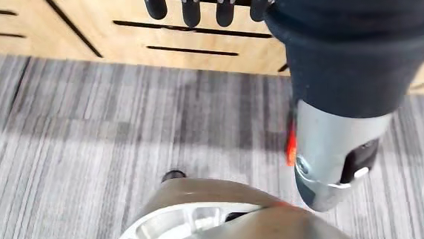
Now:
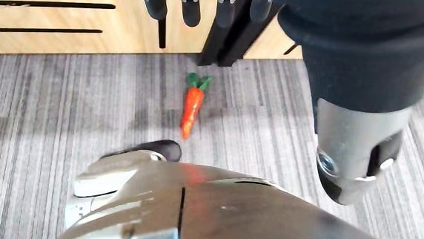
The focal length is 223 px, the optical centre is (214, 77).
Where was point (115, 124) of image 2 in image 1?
[221, 140]
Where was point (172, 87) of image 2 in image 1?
[274, 109]
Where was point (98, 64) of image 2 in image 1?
[206, 79]
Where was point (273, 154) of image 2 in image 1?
[382, 196]
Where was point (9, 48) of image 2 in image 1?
[141, 60]
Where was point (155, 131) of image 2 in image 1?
[259, 153]
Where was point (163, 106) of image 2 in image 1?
[266, 128]
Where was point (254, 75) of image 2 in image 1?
hidden
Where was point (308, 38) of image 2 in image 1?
on the gripper
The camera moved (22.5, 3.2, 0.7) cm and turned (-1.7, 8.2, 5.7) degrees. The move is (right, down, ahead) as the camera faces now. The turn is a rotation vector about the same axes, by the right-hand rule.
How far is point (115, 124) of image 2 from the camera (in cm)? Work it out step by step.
In image 1: (221, 140)
Lens distortion: small
With the camera's turn undone = (221, 140) rotated by (1.7, -8.2, -5.7) degrees = (195, 134)
Shift in x = 195 - 115 = 80 px
Pixels from centre = 195 - 214 = -19 px
Depth = (focal length × move right - pixels from centre × move ahead) / shift = (223 × 22.5 - (-19) × 0.7) / 80 = (5017.5 - (-13.3)) / 80 = 5030.8 / 80 = 62.9 cm
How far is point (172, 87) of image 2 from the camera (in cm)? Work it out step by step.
In image 1: (274, 109)
Lens distortion: small
With the camera's turn undone = (274, 109) rotated by (1.7, -8.2, -5.7) degrees = (243, 97)
Shift in x = 243 - 172 = 71 px
Pixels from centre = 243 - 214 = 29 px
Depth = (focal length × move right - pixels from centre × move ahead) / shift = (223 × 22.5 - 29 × 0.7) / 71 = (5017.5 - 20.3) / 71 = 4997.2 / 71 = 70.4 cm
